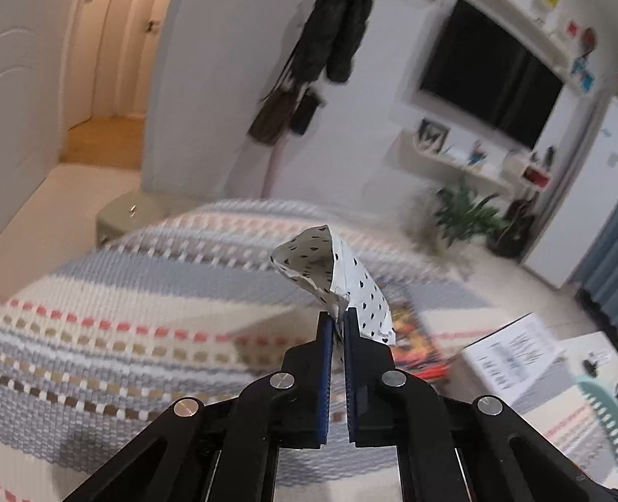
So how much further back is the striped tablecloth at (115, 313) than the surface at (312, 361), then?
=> by 0.080 m
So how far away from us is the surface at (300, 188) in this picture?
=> It's roughly 1.764 m from the lens.
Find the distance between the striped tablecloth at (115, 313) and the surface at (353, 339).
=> It's about 0.161 m.
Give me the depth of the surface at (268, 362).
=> I'd say 0.188 m.
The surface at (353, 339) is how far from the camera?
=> Roughly 0.105 m.
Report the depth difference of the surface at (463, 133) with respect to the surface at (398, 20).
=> It's 0.458 m farther away.
